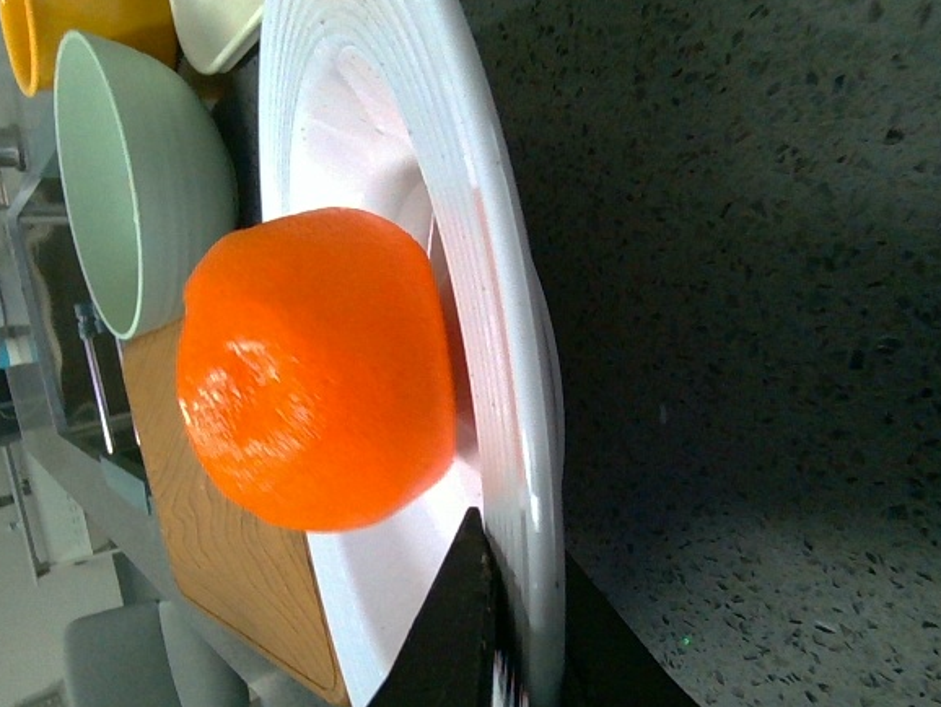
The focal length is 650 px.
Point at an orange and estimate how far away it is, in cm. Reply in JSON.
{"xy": [318, 404], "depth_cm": 11.6}
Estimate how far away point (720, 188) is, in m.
0.122
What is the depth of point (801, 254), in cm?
11.3
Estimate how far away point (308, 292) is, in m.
0.120
